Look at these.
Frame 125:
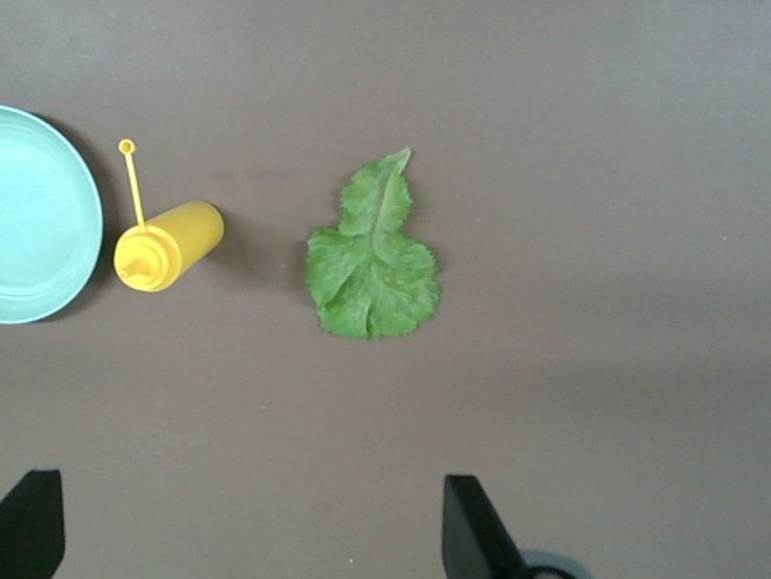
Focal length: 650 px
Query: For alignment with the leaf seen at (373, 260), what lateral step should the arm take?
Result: It's 7.7 cm to the right.
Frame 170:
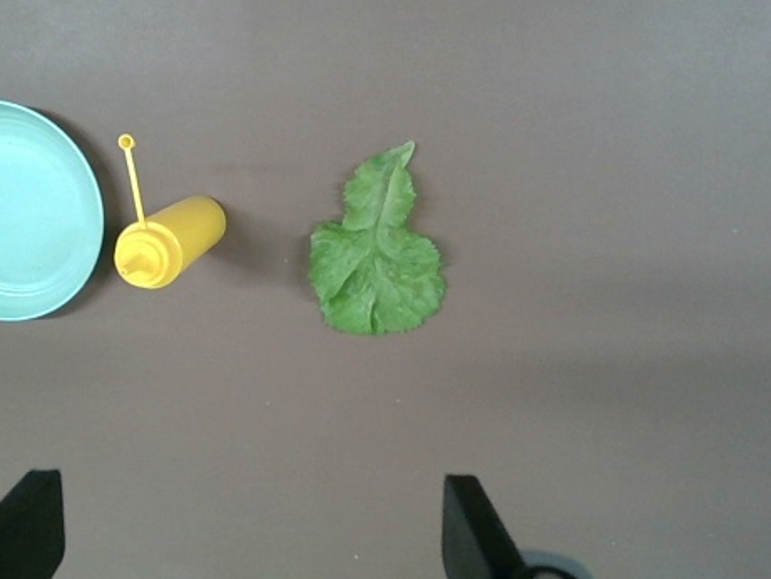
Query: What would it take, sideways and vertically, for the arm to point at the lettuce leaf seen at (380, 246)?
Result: About 8.1 cm to the right and 2.0 cm up.
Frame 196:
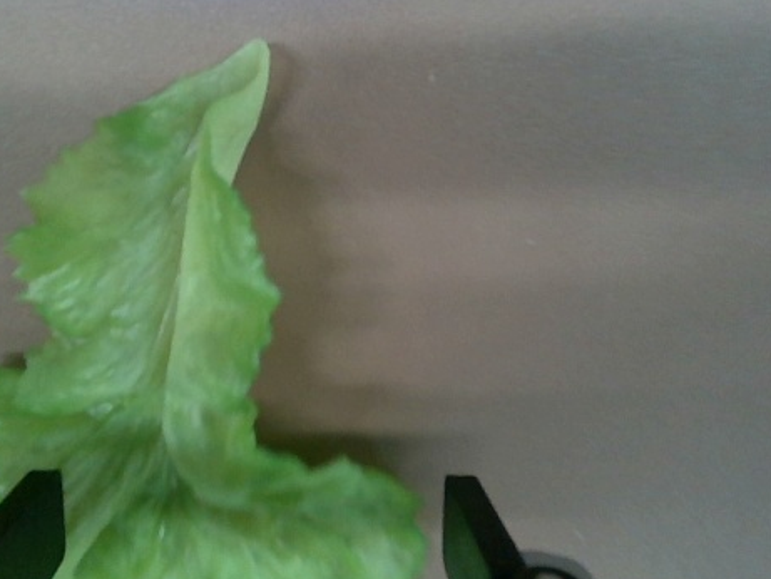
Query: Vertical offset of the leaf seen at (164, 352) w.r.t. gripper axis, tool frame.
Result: I'd say 4.2 cm up.
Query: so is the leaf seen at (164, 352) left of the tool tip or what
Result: yes
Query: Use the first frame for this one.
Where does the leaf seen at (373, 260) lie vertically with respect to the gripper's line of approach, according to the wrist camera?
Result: Shift 0.8 cm up to line up.
